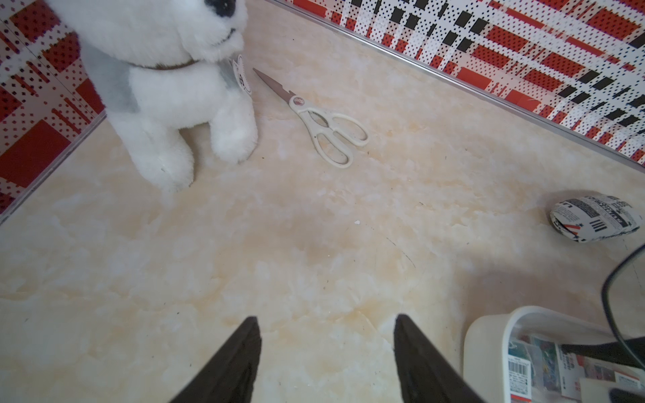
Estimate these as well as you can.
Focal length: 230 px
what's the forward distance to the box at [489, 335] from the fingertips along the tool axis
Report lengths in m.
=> Approximately 0.078 m.
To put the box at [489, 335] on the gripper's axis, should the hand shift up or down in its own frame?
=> In the end effector's frame, the vertical direction toward the box at [489, 335] is down.
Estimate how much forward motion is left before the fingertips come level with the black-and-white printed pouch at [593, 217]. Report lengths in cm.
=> The black-and-white printed pouch at [593, 217]: 21.0 cm.
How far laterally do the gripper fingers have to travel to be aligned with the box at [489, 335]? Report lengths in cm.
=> I'd say 15.8 cm to the right.
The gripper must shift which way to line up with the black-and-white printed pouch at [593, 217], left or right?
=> Right, I think.
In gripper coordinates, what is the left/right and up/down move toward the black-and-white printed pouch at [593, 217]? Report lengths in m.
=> Shift 0.377 m to the right and 0.078 m down.
